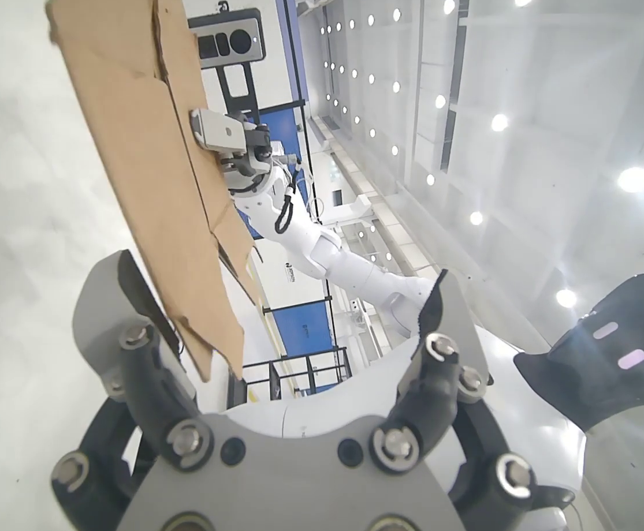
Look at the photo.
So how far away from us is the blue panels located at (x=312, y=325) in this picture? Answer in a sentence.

The blue panels located at (x=312, y=325) have a depth from the camera of 14.9 ft.

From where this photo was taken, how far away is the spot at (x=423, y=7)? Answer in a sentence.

The distance between the camera and the spot at (x=423, y=7) comes out to 13.9 ft.

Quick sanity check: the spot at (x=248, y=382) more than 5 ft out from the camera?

Yep

